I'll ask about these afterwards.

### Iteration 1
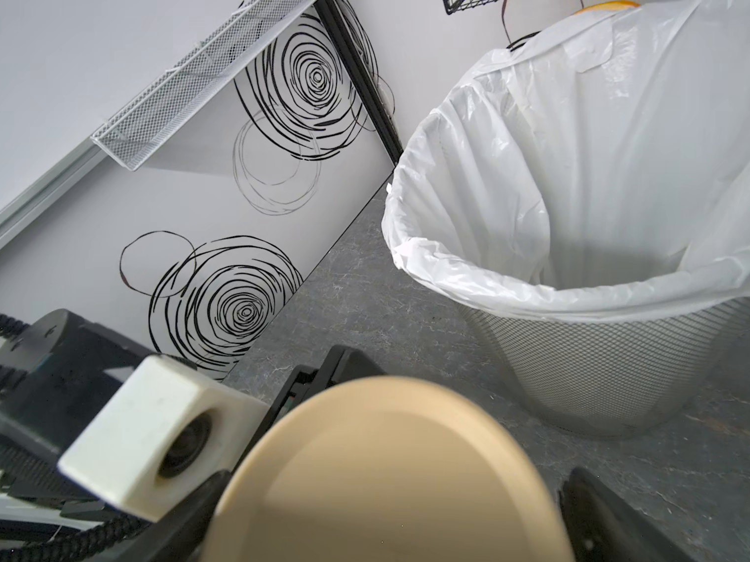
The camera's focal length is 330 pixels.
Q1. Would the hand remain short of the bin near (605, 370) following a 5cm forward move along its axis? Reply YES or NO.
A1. YES.

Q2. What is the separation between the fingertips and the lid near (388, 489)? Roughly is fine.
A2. 2cm.


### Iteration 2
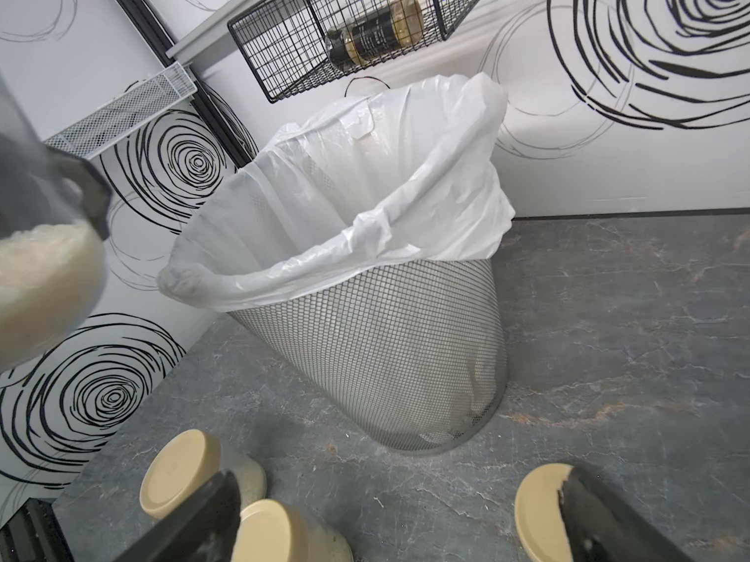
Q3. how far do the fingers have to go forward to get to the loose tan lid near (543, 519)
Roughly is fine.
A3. 11cm.

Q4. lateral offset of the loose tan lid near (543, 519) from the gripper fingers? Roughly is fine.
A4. Right: 12cm.


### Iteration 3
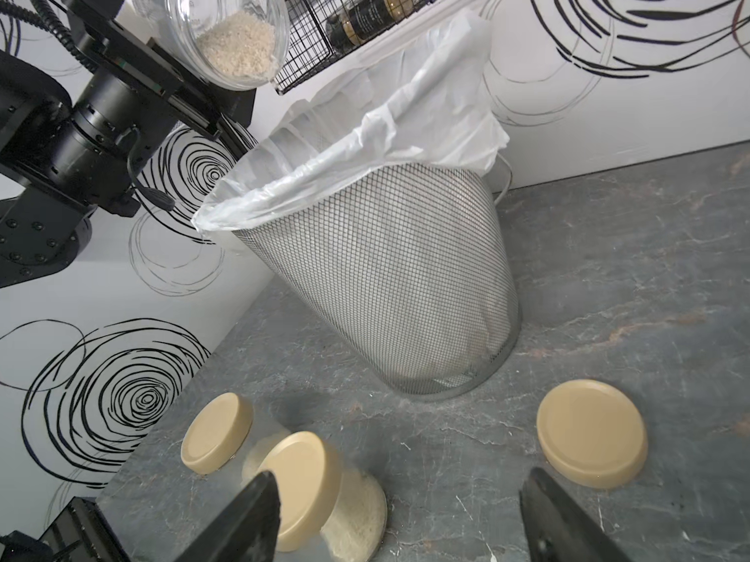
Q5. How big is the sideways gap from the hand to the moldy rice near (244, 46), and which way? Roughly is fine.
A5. Left: 12cm.

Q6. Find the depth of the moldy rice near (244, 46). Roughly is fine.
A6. 25cm.


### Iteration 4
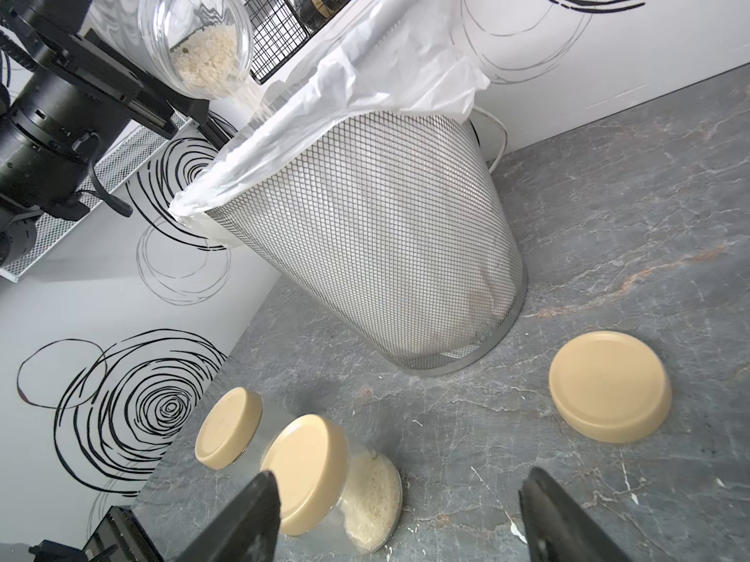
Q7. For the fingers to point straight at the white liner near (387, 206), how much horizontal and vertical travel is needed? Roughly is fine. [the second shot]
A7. Left: 1cm and up: 5cm.


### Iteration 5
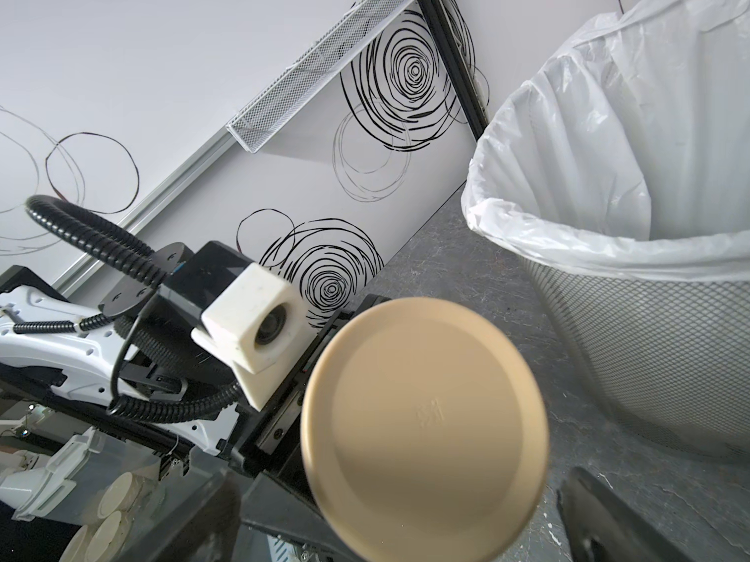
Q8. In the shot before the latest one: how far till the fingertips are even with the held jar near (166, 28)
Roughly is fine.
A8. 23cm.

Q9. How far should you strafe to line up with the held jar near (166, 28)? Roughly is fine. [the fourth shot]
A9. Left: 17cm.

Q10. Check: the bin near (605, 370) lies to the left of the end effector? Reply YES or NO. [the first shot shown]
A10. NO.

